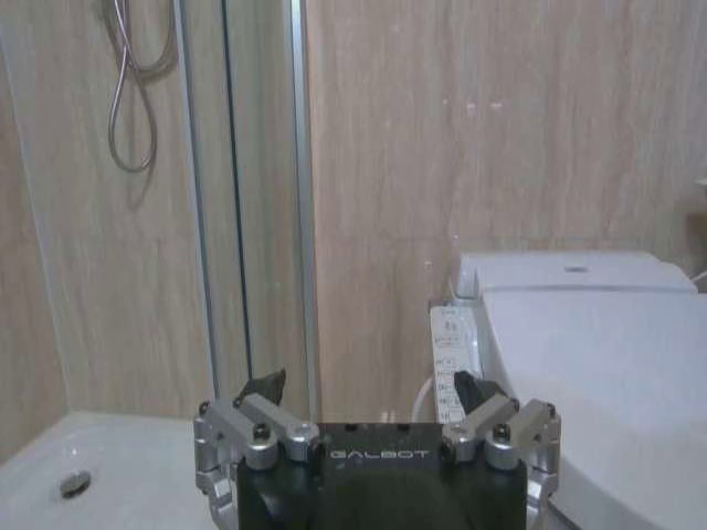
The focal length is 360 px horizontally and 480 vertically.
[request] I want the depth gap: how far behind the spot at pixel column 504, row 165 is the spot at pixel column 29, row 470?
A) 143 mm B) 296 mm
[reply] A
[request] How much distance lies between the spot at pixel column 562, row 101 and the spot at pixel column 378, row 390, point to point?
A) 746 mm B) 1556 mm C) 358 mm
[reply] A
[request] How far off is the spot at pixel column 378, row 390 from whoever took this picture?
A) 338 mm B) 596 mm C) 1053 mm
[reply] C
[request] Find the depth of the spot at pixel column 14, row 375.
A) 1077 mm B) 578 mm C) 310 mm D) 167 mm
[reply] A
[request] Taking depth into account, what's the distance between the spot at pixel column 408, row 46 and the spot at pixel column 29, row 470?
A) 650 mm B) 1405 mm C) 6575 mm D) 3039 mm
[reply] B
[request] I'd like the distance from the camera to the spot at pixel column 562, row 101.
A) 398 mm B) 863 mm C) 1871 mm D) 184 mm
[reply] B
[request] Say the depth of the spot at pixel column 408, row 46.
A) 543 mm B) 906 mm
[reply] B
[request] Using depth, how far is the spot at pixel column 164, row 120 from the spot at pixel column 14, row 375?
A) 432 mm B) 745 mm
[reply] B
